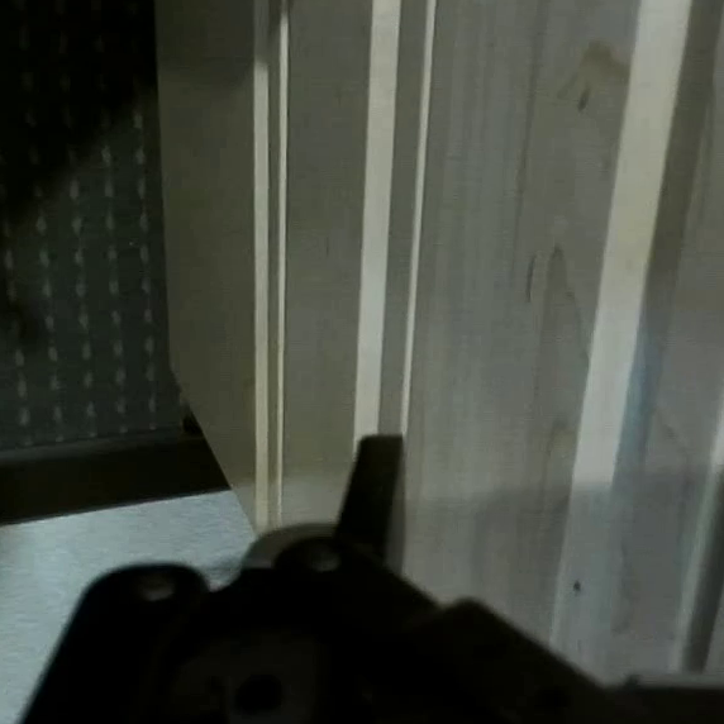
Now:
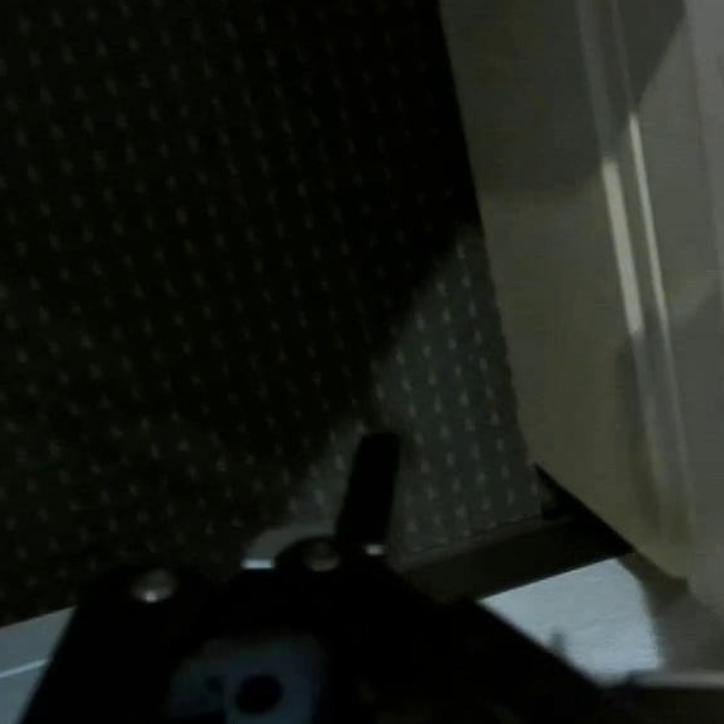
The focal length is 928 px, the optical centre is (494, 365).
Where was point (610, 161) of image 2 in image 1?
[262, 64]
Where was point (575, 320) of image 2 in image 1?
[218, 236]
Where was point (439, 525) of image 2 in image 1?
[59, 421]
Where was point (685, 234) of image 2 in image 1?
[309, 177]
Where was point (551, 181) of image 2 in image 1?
[214, 69]
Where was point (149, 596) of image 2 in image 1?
on the gripper
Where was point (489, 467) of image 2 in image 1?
[132, 368]
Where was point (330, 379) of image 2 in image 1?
out of view
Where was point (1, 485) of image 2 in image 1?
out of view
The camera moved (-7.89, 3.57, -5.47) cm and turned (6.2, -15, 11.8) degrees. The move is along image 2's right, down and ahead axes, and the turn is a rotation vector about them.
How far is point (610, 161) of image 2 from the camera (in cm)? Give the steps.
Same point in image 1: (262, 64)
Lens distortion: small
Without the rotation = (262, 64) rotated by (-6.2, 15, -11.8) degrees = (468, 206)
Disparity in x = 468 − 610 = -142 px
Pixels from centre = 468 − 494 = -26 px
Depth = (focal length × move right − pixels from centre × move ahead) / disparity = (928 × (-7.89) − (-26) × (-5.47)) / (-142) = (-7321.92 − 142.22) / (-142) = -7464.14 / (-142) = 52.6 cm
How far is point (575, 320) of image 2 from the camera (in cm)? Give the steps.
Same point in image 1: (218, 236)
Lens distortion: small
Without the rotation = (218, 236) rotated by (-6.2, 15, -11.8) degrees = (459, 372)
Disparity in x = 459 − 575 = -116 px
Pixels from centre = 459 − 494 = -35 px
Depth = (focal length × move right − pixels from centre × move ahead) / disparity = (928 × (-7.89) − (-35) × (-5.47)) / (-116) = (-7321.92 − 191.45) / (-116) = -7513.37 / (-116) = 64.8 cm
